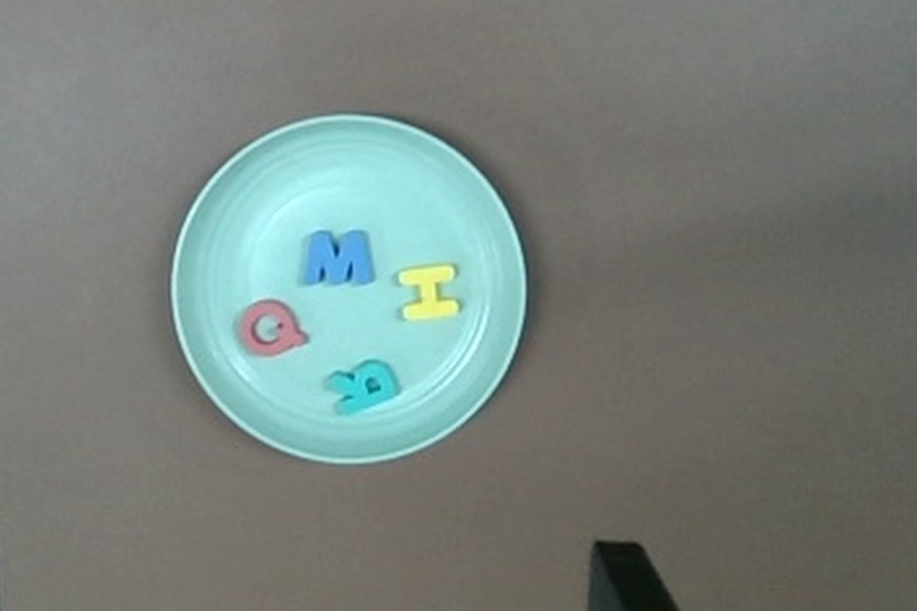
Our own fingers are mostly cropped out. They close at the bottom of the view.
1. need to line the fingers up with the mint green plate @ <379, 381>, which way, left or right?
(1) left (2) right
2
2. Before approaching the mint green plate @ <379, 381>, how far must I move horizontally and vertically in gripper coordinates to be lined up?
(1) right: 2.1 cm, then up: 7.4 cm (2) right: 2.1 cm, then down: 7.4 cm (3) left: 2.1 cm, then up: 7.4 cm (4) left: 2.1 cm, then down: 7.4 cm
2
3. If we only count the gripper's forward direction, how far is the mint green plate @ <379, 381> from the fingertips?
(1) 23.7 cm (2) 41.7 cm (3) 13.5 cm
2
